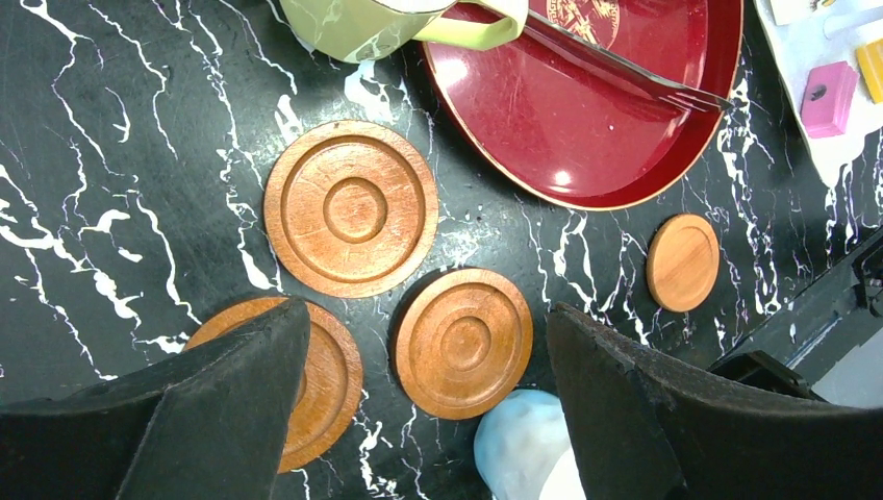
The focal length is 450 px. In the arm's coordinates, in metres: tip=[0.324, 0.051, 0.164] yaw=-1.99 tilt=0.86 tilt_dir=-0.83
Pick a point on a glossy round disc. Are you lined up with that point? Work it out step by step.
Glossy round disc: at (351, 202)
Going straight down, the gripper lands at: (333, 261)
Offset right in the image ≈ 0.013 m
Offset up in the image ≈ 0.035 m
Image right, in the arm's axes = (cos(yaw), sin(yaw)) = (cos(-1.99), sin(-1.99)) = (-0.407, -0.913)
Image up, in the arm's axes = (-sin(yaw), cos(yaw)) = (0.913, -0.407)
Move = offset right × image right + offset up × image up = 0.013 × (-0.407, -0.913) + 0.035 × (0.913, -0.407) = (0.027, -0.026) m
New position = tip + move = (0.324, 0.051) + (0.027, -0.026) = (0.351, 0.025) m
Distance to move = √(0.027² + (-0.026)²) = 0.037 m
Lined up (within 0.02 m)? 0.037 ≥ 0.02, so no
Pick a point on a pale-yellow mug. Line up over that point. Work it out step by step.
Pale-yellow mug: at (357, 30)
Going straight down, the gripper lands at: (333, 261)
Offset right in the image ≈ -0.002 m
Offset up in the image ≈ 0.111 m
Image right, in the arm's axes = (cos(yaw), sin(yaw)) = (cos(-1.99), sin(-1.99)) = (-0.407, -0.913)
Image up, in the arm's axes = (-sin(yaw), cos(yaw)) = (0.913, -0.407)
Move = offset right × image right + offset up × image up = -0.002 × (-0.407, -0.913) + 0.111 × (0.913, -0.407) = (0.102, -0.043) m
New position = tip + move = (0.324, 0.051) + (0.102, -0.043) = (0.426, 0.008) m
Distance to move = √(0.102² + (-0.043)²) = 0.111 m
Lined up before the move (within 0.02 m)? 0.111 ≥ 0.02, so no
